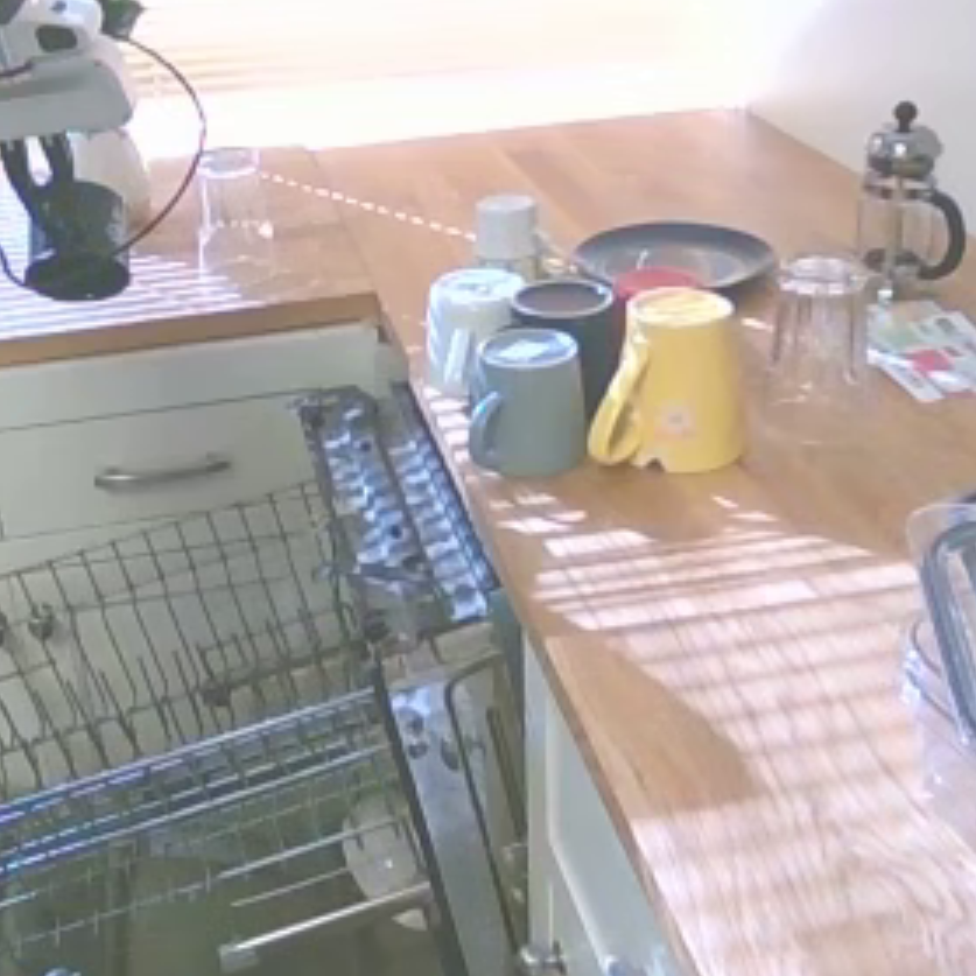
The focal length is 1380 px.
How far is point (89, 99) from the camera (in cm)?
118.6
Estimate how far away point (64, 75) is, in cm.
117.5
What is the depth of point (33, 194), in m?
1.247
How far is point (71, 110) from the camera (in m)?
1.191
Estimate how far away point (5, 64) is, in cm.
114.2
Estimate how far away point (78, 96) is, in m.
1.184
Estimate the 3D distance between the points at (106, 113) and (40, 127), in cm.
6.1
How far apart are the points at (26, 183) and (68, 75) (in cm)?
12.1
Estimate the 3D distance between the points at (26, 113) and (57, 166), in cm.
5.8
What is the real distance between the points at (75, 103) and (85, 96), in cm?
1.2
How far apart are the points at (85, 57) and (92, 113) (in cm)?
5.6
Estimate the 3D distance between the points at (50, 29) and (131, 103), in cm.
9.4
